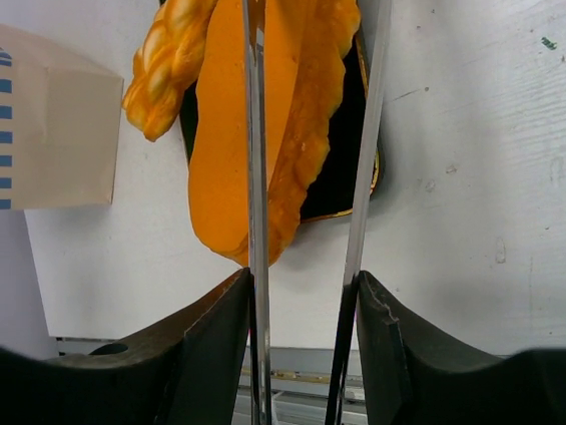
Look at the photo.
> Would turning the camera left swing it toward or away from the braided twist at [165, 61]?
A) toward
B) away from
A)
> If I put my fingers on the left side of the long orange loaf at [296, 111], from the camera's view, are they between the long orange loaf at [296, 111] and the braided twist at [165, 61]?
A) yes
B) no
A)
